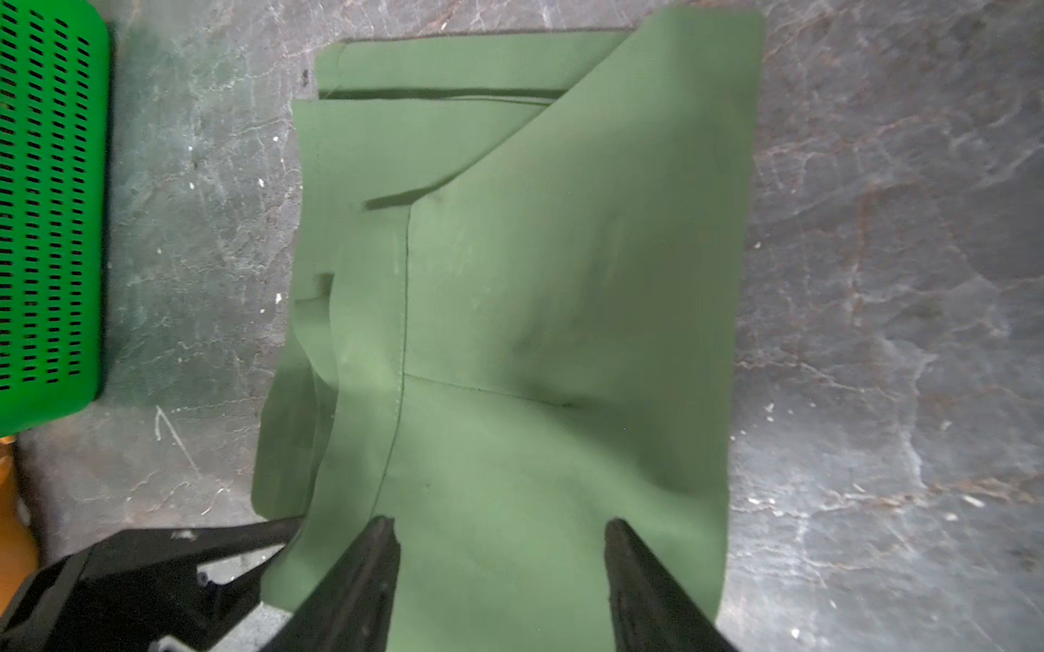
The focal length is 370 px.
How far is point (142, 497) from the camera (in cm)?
28.4
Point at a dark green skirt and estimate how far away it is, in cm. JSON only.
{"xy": [536, 339], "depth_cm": 14.5}
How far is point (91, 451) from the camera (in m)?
0.313
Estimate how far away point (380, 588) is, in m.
0.082
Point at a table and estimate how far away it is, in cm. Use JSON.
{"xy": [874, 281], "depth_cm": 11.9}
